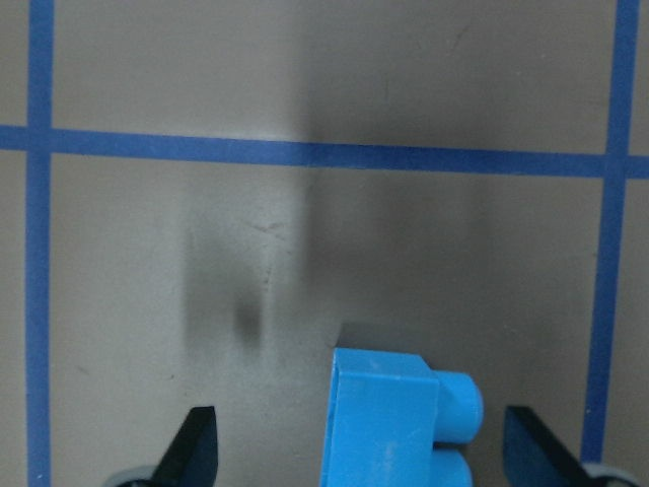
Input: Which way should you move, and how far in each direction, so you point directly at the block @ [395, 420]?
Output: right: 13 mm / down: 8 mm
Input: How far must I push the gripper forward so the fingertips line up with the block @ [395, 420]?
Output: about 12 mm
